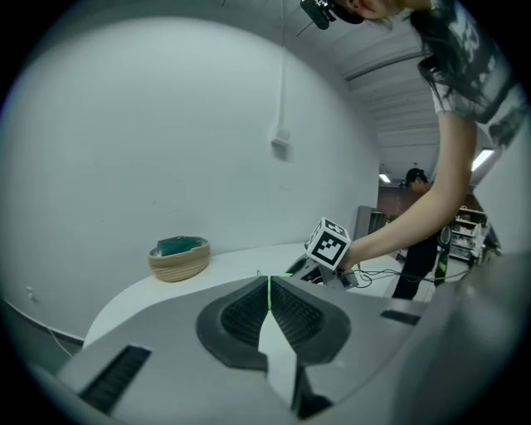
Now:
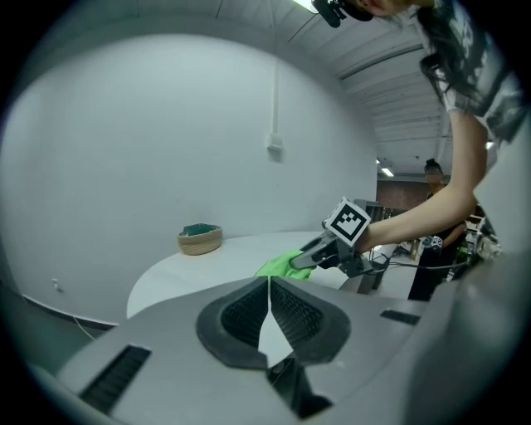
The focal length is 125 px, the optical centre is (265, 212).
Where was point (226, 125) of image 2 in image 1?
[221, 111]
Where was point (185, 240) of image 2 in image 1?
[158, 261]
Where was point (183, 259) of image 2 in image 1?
[158, 285]
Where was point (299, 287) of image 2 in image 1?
on the gripper
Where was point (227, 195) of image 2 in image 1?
[218, 199]
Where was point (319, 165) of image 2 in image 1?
[326, 168]
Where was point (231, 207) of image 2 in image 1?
[223, 215]
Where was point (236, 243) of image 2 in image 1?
[229, 262]
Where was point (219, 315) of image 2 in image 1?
on the gripper
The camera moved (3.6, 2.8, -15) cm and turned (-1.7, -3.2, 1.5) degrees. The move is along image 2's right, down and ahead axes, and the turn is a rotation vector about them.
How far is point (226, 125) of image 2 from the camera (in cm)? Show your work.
In image 1: (221, 111)
Lens distortion: too large to triangulate
Estimated depth ~ 60.0 cm
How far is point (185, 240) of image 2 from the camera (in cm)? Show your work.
In image 1: (158, 261)
Lens distortion: too large to triangulate
Estimated depth ~ 44.8 cm
